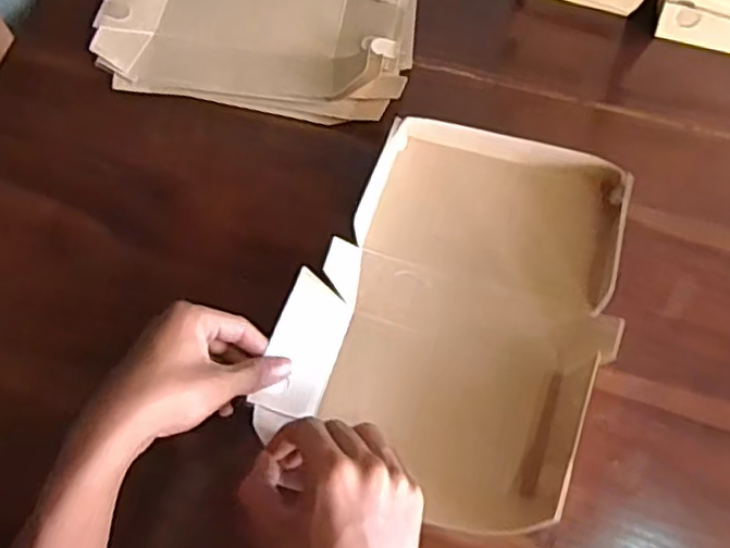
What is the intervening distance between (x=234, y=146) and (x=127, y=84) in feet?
0.368

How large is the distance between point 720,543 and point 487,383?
18.9 cm

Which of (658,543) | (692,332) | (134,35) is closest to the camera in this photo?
(658,543)

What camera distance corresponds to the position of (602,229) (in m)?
0.528

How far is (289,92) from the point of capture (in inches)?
22.89

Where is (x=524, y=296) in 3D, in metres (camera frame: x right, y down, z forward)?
(0.119, 0.017, 0.515)

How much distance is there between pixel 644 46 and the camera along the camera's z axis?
2.084ft

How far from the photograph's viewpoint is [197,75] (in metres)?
0.590

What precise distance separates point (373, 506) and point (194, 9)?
0.471 metres

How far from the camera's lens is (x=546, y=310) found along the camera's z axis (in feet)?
1.673

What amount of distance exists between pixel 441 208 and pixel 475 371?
5.13 inches

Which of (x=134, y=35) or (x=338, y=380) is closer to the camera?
(x=338, y=380)

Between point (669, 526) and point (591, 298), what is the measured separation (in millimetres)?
166

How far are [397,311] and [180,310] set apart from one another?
16.5cm

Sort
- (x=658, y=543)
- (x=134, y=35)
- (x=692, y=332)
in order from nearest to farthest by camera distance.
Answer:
(x=658, y=543) → (x=692, y=332) → (x=134, y=35)

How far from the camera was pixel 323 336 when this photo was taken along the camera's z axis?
0.497m

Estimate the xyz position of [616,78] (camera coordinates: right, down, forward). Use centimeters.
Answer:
(24.3, -18.9, 66.8)

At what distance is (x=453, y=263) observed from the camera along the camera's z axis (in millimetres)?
528

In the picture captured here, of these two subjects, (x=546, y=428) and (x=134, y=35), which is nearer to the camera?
(x=546, y=428)

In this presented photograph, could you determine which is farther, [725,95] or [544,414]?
[725,95]

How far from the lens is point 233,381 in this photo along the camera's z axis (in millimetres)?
431

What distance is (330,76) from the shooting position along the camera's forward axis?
1.934ft

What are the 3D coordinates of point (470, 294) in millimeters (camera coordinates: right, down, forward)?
(80, 15, 520)
